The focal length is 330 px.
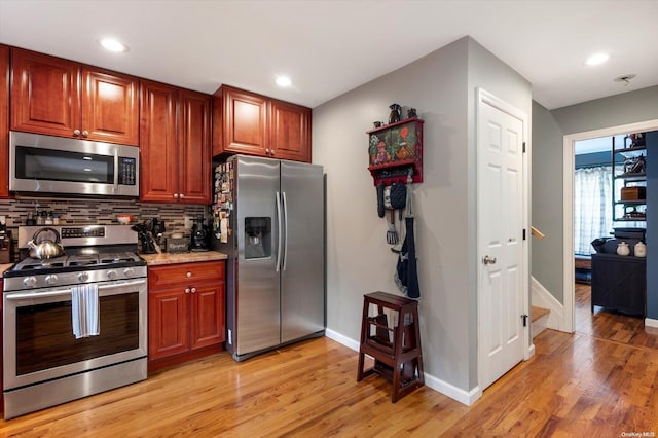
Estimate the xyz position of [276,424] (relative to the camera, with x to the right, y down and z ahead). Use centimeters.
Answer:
(-32, 125, 202)

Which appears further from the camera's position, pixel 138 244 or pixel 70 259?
pixel 138 244

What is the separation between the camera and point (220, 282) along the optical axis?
298 cm

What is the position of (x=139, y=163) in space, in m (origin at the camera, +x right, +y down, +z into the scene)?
(-1.63, -0.47, 2.84)

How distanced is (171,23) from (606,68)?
3.29m

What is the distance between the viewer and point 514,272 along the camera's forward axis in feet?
8.97

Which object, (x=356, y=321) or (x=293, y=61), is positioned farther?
(x=356, y=321)

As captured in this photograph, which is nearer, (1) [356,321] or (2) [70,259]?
(2) [70,259]

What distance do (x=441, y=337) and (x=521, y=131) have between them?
6.01ft

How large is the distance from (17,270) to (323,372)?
7.18 ft

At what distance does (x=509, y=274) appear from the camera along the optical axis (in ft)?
8.75

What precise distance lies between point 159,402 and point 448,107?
2.85m

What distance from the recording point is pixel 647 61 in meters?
2.56

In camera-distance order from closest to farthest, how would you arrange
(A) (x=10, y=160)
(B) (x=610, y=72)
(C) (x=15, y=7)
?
(C) (x=15, y=7), (A) (x=10, y=160), (B) (x=610, y=72)

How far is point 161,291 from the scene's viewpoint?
2.66 meters

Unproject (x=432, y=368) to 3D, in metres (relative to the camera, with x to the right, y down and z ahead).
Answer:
(0.76, 1.10, 2.44)

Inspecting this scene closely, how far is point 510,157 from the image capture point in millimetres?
2654

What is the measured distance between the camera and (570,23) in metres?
2.05

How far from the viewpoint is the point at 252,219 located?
9.72 feet

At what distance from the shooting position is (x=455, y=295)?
2.29 metres

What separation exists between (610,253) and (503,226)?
3007 mm

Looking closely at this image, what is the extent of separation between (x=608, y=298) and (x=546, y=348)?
1880 mm

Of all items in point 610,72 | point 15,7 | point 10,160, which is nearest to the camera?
point 15,7
